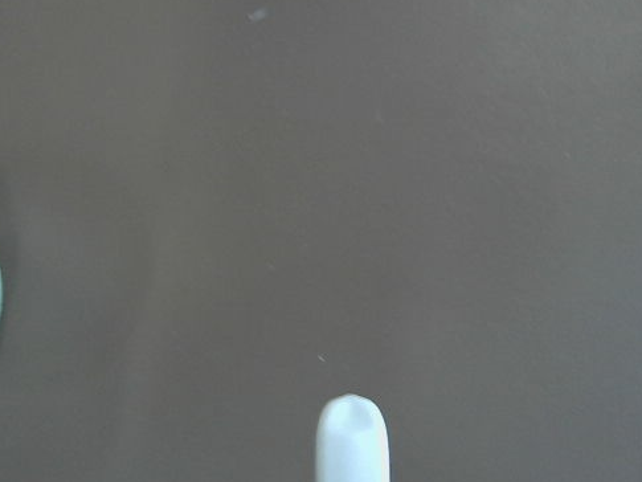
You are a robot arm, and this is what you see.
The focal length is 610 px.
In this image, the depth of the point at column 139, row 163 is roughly 0.37 m.
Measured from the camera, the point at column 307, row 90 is 0.36 m away.
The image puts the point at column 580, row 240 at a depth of 0.34 m.
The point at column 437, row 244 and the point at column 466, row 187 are 0.04 m apart.
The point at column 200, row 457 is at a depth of 0.34 m.
